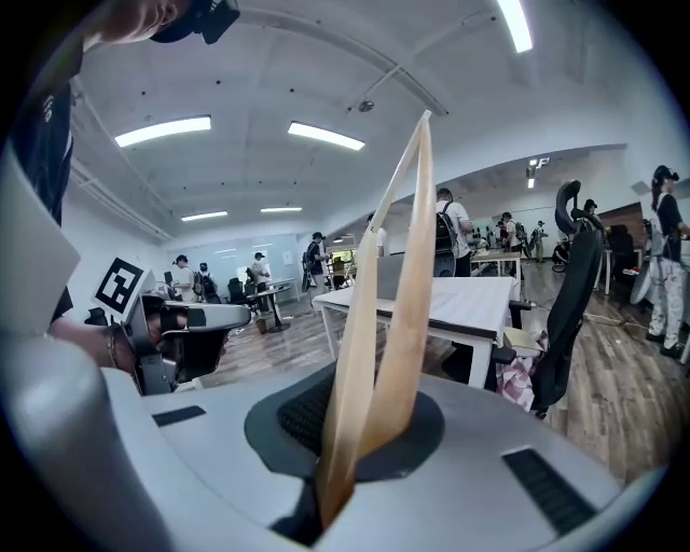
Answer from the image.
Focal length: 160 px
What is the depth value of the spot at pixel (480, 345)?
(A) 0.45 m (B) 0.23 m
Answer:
A
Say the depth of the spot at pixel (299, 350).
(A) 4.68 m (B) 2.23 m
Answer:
B
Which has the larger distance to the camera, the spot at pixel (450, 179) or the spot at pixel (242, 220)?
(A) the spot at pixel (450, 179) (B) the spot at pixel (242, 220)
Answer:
B
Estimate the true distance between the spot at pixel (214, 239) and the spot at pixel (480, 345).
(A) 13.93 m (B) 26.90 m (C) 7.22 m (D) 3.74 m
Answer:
C
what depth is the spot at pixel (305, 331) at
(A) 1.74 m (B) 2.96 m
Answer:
B
